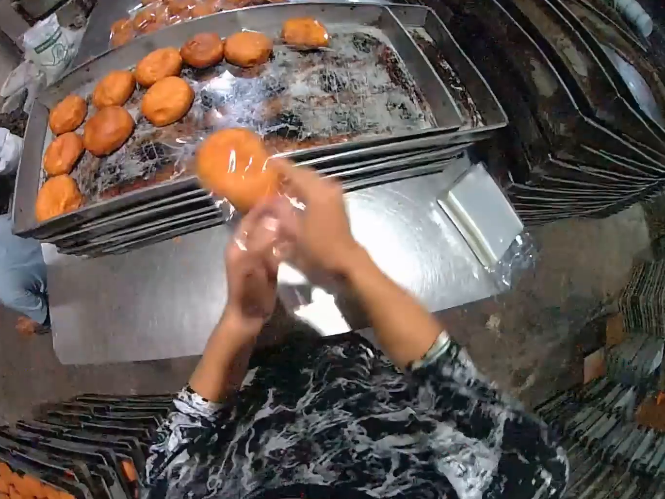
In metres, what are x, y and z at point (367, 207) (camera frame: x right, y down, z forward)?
(0.076, -0.092, 0.645)

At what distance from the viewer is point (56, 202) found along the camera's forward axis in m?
0.338

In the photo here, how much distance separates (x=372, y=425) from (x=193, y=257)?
518mm

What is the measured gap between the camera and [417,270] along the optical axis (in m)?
0.630

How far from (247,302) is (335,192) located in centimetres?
14.6

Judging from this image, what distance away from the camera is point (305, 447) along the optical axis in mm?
207

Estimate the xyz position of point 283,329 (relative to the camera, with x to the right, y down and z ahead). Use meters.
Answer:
(-0.095, 0.157, 0.569)

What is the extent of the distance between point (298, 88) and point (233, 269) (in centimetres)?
37.0

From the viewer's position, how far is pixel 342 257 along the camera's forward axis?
31.4 cm

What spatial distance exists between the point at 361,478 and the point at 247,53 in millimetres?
630

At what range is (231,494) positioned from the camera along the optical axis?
0.557ft

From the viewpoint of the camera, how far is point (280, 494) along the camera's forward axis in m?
0.160

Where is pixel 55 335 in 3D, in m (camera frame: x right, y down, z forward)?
(-0.731, 0.225, 0.518)

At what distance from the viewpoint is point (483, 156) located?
63.8cm

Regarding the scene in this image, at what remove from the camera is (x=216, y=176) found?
0.940ft

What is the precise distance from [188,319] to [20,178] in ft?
1.589

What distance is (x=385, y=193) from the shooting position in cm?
65.4

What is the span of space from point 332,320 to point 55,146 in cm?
69.6
